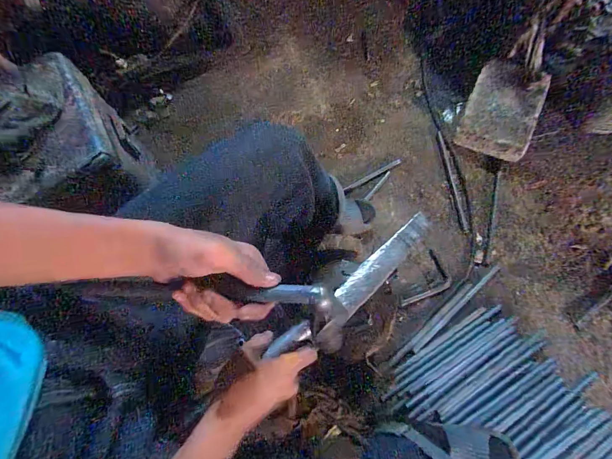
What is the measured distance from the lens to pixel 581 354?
0.779 meters

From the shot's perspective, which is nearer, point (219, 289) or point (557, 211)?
point (219, 289)

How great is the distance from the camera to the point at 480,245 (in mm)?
893

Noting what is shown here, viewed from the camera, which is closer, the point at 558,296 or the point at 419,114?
the point at 558,296

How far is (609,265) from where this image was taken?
87.5 cm

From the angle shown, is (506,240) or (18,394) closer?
(18,394)

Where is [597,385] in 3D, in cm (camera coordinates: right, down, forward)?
(68.2, 36.4, 74.4)

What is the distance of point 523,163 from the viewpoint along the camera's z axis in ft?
3.166

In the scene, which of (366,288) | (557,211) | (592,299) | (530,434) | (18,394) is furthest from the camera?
(557,211)

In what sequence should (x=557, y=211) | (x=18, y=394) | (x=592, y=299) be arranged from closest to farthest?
1. (x=18, y=394)
2. (x=592, y=299)
3. (x=557, y=211)

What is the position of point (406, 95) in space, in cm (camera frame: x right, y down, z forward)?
(33.8, -45.1, 107.4)

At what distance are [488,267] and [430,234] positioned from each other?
177 mm

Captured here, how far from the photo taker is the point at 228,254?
275 millimetres

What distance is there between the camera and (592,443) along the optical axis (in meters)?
0.676

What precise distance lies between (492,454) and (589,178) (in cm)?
83.4

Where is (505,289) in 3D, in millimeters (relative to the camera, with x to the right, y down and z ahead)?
(528, 159, 843)

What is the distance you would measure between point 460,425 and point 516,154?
733 mm

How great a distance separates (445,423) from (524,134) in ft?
2.590

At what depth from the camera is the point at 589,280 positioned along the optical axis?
2.831ft

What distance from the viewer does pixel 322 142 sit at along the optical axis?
101.5 cm

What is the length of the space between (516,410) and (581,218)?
586mm

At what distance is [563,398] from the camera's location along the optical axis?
0.728 meters

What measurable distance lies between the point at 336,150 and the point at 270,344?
744mm
